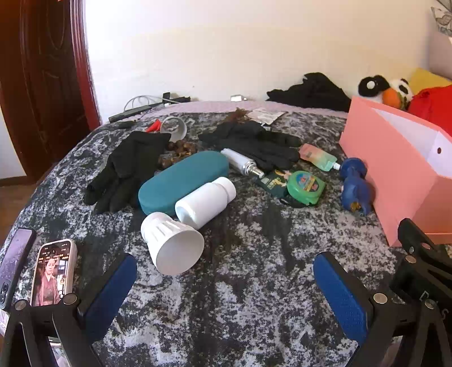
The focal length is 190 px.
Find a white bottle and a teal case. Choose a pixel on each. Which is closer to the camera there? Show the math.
White bottle: at (204, 201), depth ≈ 22.3 cm
Teal case: at (183, 180), depth ≈ 25.0 cm
Compare the depths: 22.3 < 25.0
Closer: white bottle
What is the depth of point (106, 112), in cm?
80.0
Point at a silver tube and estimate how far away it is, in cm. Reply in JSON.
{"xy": [243, 165], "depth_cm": 30.8}
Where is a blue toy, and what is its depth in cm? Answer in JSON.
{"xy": [354, 190], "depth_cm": 23.3}
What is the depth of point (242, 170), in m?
0.31
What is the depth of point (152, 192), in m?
0.23
